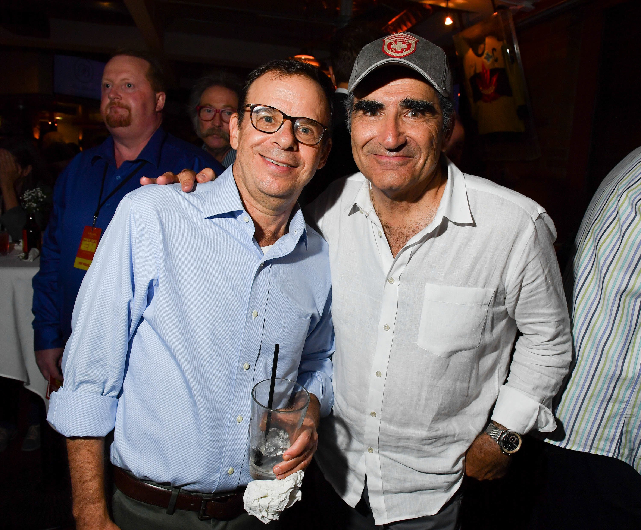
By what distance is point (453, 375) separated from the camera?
1.49 m

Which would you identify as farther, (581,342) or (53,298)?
(53,298)

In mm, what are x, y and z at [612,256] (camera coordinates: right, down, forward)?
(960, -27, 1506)

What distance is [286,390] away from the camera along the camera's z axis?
121 cm

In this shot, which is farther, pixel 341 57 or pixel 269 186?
pixel 341 57

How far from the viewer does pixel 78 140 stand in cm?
1185

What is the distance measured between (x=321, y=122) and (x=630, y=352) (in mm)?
1268

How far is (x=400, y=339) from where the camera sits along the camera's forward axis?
147 cm

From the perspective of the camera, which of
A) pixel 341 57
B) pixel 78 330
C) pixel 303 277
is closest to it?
pixel 78 330

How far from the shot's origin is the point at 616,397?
1.57 metres

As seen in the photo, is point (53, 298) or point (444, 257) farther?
point (53, 298)

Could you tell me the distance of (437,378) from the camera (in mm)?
1477

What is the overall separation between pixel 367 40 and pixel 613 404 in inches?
71.6

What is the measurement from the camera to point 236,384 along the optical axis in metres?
1.30

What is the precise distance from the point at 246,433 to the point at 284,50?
8551 millimetres

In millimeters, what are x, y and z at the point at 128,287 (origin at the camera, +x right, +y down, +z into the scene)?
(-523, 60, 1247)

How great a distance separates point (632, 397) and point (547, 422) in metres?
0.30

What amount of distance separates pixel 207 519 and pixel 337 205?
3.64 feet

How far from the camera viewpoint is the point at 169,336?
1264 mm

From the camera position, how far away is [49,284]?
7.61 feet

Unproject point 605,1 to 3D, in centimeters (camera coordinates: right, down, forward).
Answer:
(225, -208, 360)

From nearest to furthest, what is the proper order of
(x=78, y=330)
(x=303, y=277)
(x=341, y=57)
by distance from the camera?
(x=78, y=330) < (x=303, y=277) < (x=341, y=57)

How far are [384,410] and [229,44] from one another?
8383mm
